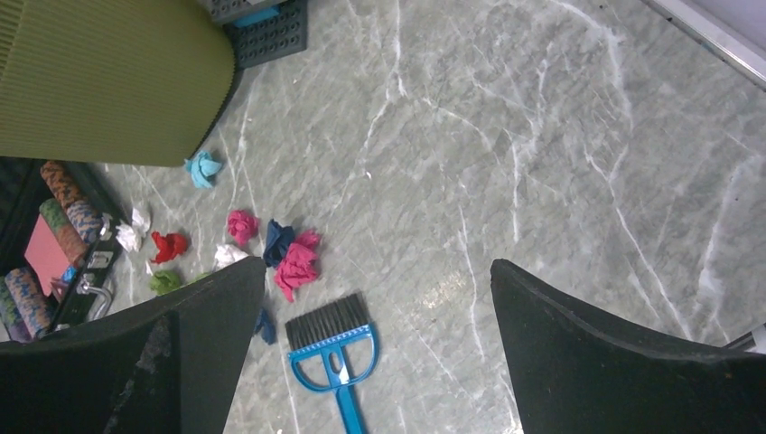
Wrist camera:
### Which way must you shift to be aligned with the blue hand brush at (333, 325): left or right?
left

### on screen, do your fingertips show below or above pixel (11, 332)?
above

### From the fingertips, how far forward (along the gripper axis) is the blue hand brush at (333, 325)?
approx. 8.6 cm

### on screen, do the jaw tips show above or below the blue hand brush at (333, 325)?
above

